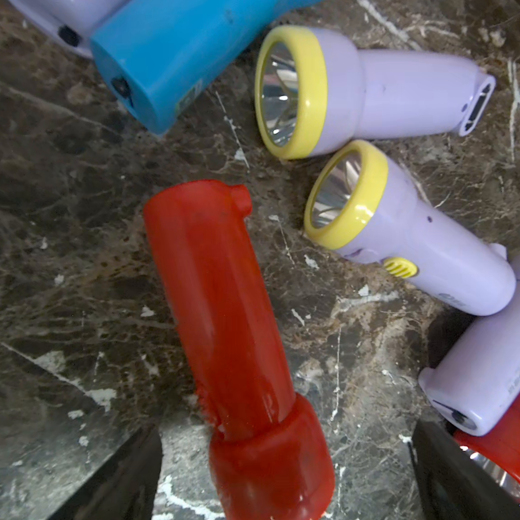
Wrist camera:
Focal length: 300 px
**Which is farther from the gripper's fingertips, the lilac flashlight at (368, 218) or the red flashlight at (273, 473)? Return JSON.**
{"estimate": "lilac flashlight"}

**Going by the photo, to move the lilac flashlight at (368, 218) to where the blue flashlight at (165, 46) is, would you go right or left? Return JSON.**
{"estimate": "left"}

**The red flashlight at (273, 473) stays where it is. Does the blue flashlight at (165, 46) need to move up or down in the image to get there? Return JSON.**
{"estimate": "down"}

